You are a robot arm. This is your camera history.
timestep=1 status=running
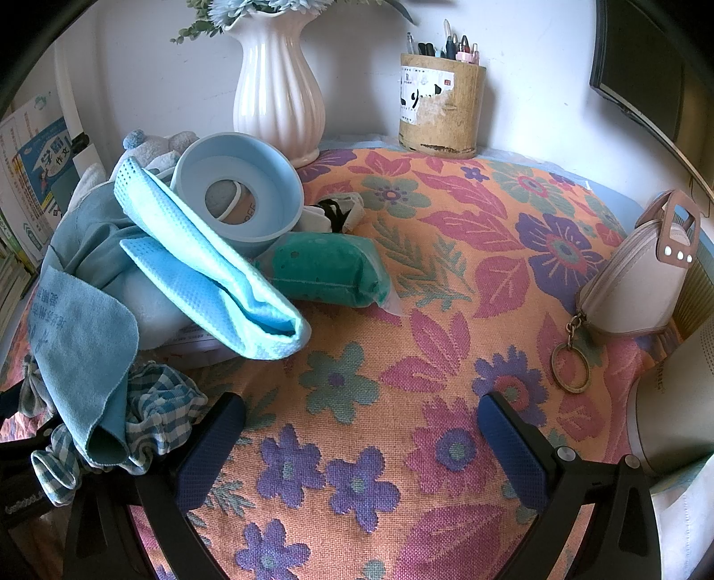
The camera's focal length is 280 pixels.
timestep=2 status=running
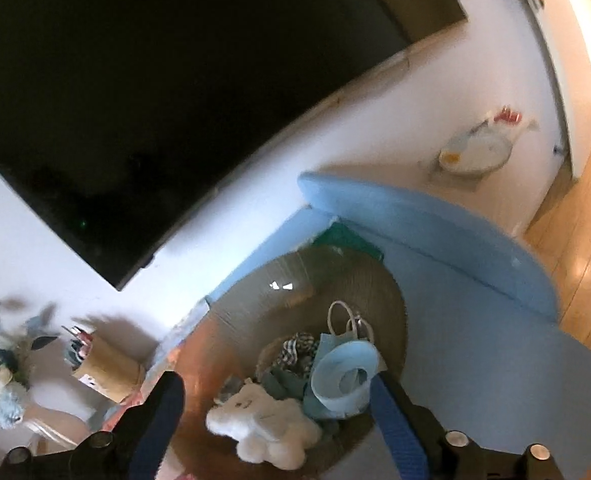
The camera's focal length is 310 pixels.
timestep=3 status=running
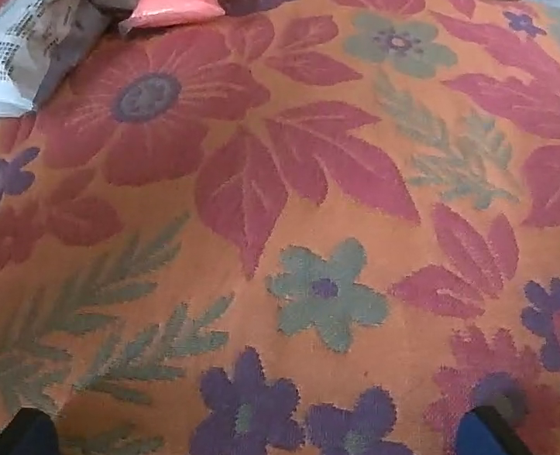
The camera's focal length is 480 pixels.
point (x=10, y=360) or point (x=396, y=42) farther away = point (x=396, y=42)
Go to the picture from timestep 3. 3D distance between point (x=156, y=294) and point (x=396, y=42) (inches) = 7.0
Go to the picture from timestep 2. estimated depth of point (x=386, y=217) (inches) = 14.8
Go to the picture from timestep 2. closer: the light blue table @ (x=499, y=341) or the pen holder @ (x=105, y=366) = light blue table
